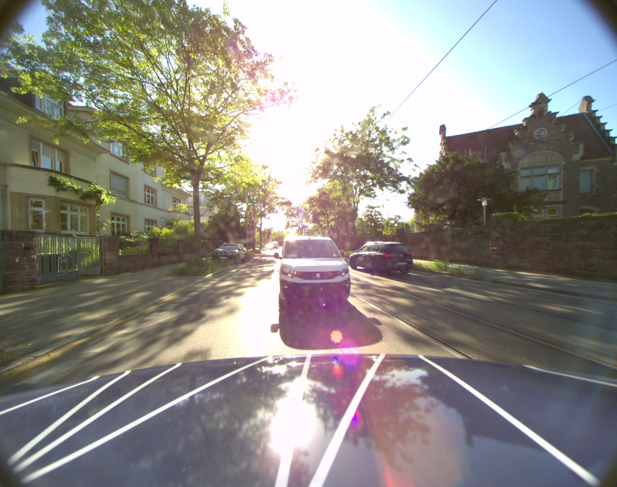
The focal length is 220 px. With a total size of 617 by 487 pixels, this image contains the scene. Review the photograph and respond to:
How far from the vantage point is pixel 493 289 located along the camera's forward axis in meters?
7.82

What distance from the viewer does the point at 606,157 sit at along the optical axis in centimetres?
2475

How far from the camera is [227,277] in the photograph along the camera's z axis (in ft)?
36.0

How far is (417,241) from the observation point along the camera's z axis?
17.6 metres

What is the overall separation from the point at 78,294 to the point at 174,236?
10553 millimetres

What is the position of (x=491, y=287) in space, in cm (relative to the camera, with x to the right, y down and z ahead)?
(685, 156, 815)

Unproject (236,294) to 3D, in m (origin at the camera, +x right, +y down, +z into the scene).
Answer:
(-2.47, 1.63, 7.35)

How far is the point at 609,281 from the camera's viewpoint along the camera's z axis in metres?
7.23

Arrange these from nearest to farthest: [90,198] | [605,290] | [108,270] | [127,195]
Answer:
[605,290]
[108,270]
[90,198]
[127,195]

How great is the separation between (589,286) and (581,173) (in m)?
31.1

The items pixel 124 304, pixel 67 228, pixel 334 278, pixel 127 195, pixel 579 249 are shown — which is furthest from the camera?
pixel 127 195

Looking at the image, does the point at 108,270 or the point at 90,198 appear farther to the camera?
the point at 90,198

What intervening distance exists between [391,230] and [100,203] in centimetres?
7273

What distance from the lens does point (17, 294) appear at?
629cm

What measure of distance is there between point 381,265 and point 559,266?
21.9ft

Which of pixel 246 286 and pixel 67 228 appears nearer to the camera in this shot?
pixel 246 286

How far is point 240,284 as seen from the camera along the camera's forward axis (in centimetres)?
913

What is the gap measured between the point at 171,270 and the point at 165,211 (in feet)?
47.7

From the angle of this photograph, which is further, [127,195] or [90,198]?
[127,195]

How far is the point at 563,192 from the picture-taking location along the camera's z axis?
2370 cm

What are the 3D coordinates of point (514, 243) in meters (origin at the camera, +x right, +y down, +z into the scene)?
(9.73, -0.12, 10.28)

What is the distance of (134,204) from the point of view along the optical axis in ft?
61.7

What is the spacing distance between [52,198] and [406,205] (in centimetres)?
2659
